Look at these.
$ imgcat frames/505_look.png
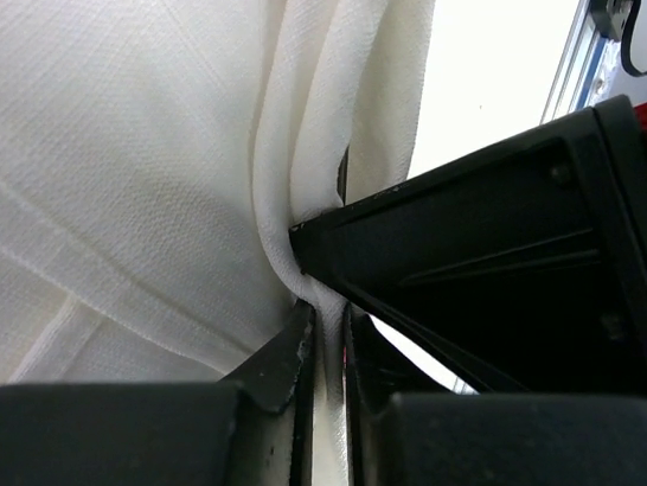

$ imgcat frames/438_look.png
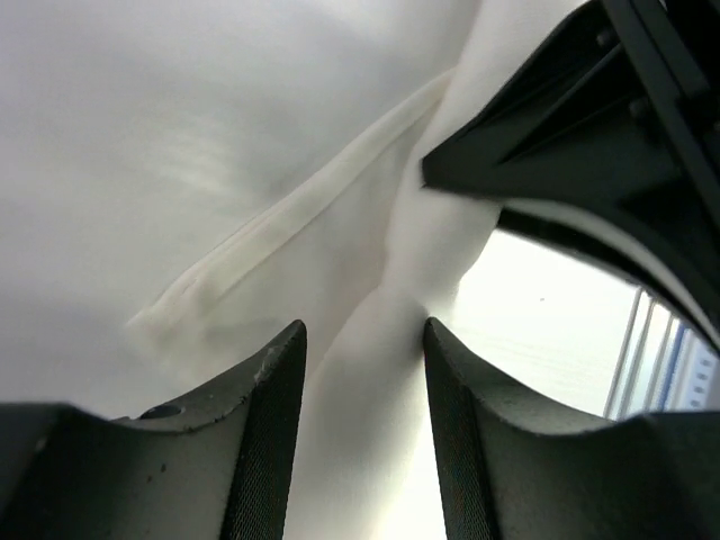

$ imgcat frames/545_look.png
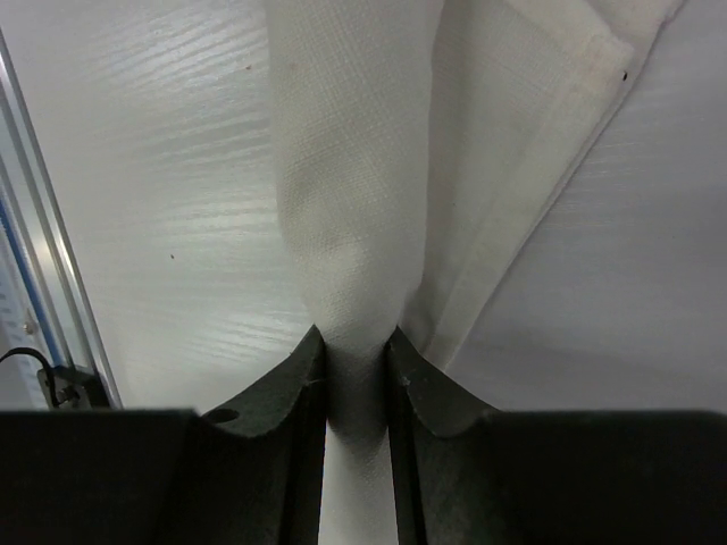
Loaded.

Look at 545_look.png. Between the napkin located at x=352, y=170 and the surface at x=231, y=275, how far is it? 3.7 inches
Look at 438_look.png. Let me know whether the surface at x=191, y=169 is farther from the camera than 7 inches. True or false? false
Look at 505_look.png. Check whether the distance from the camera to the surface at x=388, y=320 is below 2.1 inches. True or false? false
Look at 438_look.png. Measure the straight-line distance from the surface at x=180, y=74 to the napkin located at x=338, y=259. 3.1 inches
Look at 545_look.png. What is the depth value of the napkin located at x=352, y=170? 4.5 inches
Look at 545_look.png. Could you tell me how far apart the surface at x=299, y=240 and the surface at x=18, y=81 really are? 8.1 inches
